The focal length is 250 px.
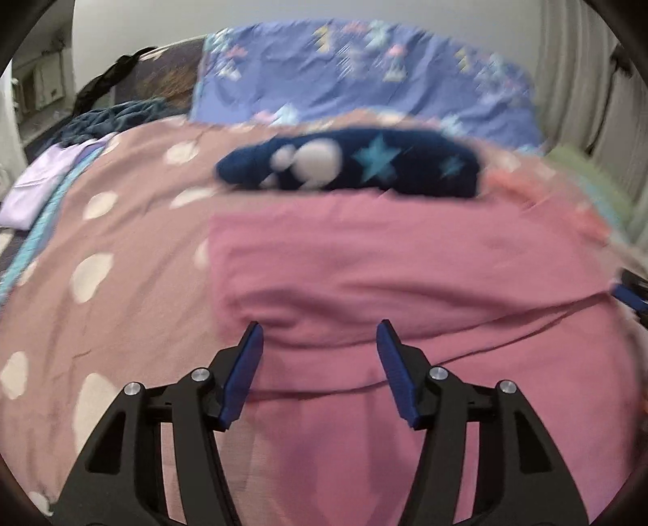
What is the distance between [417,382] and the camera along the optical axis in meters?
0.074

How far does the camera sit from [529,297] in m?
0.155

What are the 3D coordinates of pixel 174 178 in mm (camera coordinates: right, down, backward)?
(-242, -140, -347)

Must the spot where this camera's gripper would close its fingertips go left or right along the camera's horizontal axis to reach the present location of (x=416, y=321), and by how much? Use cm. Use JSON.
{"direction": "right", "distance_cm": 6.2}

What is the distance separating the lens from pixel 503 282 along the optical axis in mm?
167

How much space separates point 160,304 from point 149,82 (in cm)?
103.1

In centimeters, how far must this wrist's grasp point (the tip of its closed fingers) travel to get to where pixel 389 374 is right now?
4.8

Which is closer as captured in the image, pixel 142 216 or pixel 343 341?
pixel 343 341

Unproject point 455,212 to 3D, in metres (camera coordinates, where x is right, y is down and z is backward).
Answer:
(0.148, -0.055, -0.241)

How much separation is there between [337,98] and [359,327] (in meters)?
0.809

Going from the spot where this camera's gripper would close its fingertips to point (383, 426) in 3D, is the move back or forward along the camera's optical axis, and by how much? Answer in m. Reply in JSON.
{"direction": "back", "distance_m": 0.025}

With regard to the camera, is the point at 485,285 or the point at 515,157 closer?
the point at 485,285

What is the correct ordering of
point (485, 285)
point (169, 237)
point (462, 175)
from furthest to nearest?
1. point (462, 175)
2. point (169, 237)
3. point (485, 285)

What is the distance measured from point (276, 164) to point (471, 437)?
1.133 feet

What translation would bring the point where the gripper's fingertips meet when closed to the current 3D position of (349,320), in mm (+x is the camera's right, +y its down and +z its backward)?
(18, 0, -17)

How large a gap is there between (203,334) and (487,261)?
9.17 inches

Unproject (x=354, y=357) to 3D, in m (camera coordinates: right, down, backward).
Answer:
(0.019, 0.054, -0.132)

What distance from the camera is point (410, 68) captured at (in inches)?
25.88

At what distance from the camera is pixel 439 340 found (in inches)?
5.46

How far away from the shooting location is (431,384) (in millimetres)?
70

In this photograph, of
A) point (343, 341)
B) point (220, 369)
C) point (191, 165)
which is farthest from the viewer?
point (191, 165)

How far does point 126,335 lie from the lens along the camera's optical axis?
14.1cm

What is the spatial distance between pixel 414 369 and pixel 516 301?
0.140 metres

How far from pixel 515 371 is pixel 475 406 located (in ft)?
0.338

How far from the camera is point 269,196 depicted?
0.315 meters

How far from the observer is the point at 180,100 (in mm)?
660

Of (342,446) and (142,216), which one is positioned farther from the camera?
(142,216)
